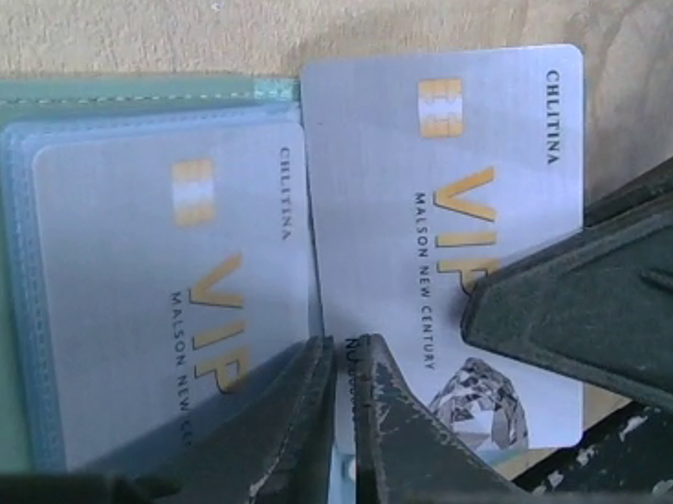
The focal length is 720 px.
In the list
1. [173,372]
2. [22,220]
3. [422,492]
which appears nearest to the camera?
[422,492]

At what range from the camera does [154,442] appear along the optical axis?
12.8 cm

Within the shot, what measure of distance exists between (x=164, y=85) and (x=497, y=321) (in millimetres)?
75

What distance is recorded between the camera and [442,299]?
0.472 ft

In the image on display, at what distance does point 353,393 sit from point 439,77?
6.2 centimetres

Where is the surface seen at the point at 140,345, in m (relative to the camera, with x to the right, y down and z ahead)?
(-0.033, 0.016, 0.123)

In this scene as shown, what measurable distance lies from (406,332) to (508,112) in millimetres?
48

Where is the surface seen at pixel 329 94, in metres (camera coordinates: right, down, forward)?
(-0.001, -0.030, 0.135)

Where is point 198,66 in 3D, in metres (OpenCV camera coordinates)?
(-0.024, -0.033, 0.128)

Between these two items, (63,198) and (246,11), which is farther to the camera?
(246,11)

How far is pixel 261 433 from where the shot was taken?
9.2cm

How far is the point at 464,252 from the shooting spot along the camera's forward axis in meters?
0.14

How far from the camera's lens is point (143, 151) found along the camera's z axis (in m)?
0.12

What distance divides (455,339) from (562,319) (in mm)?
22

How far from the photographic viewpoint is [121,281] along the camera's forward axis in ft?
0.39

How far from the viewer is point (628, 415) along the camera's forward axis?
0.24 meters

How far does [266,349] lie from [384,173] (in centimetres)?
4.0

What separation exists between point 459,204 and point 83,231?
68mm

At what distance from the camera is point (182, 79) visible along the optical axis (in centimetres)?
12.5

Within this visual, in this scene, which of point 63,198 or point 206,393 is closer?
point 63,198

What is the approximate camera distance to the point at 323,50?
0.14m

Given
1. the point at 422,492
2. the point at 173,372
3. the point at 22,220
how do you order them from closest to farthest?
the point at 422,492 < the point at 22,220 < the point at 173,372

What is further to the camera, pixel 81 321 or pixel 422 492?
pixel 81 321
